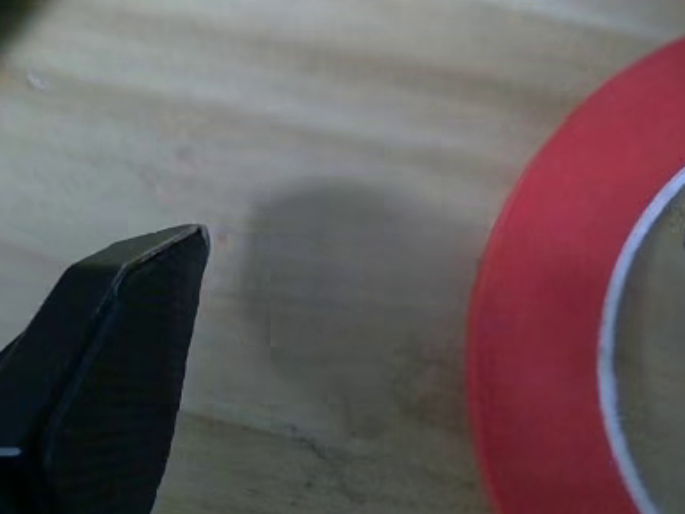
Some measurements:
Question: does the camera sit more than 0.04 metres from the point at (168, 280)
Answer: yes

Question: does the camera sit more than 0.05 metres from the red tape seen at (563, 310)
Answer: yes

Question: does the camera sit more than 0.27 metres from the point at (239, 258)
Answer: no

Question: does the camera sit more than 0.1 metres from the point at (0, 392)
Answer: no

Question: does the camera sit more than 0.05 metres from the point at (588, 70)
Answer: yes

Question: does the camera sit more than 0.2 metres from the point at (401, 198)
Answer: no

